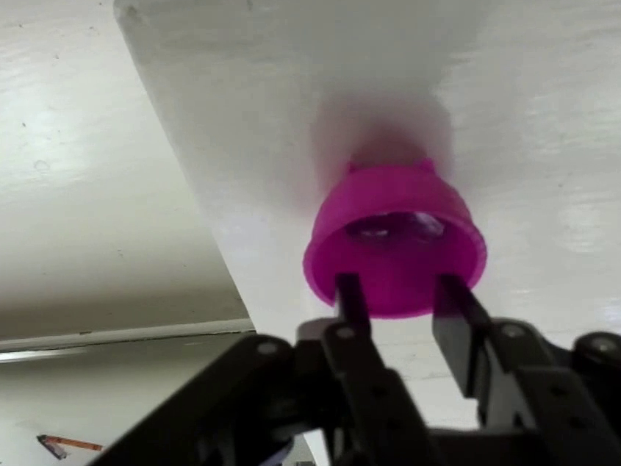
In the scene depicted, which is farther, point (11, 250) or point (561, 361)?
point (11, 250)

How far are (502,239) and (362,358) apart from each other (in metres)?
0.12

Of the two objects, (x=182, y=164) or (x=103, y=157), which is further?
(x=103, y=157)

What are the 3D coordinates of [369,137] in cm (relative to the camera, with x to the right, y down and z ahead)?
(2.0, -3.2, 18.1)

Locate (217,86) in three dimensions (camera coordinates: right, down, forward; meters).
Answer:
(-0.029, -0.046, 0.167)

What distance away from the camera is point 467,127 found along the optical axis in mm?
178

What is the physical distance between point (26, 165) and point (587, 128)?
1.448 feet

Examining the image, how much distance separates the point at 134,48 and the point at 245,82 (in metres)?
0.03

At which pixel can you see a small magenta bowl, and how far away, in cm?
(392, 190), 16.6 cm

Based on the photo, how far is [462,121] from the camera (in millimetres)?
176

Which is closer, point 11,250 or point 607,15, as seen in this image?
point 607,15

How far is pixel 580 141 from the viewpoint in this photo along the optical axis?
18.1 centimetres

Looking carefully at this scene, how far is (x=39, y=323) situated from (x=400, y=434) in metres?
0.66

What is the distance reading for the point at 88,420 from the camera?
0.84m

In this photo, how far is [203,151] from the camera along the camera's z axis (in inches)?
7.34

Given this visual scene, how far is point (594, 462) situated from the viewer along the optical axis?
0.254 ft

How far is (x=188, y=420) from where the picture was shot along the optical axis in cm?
9.5

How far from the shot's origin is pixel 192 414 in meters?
0.10
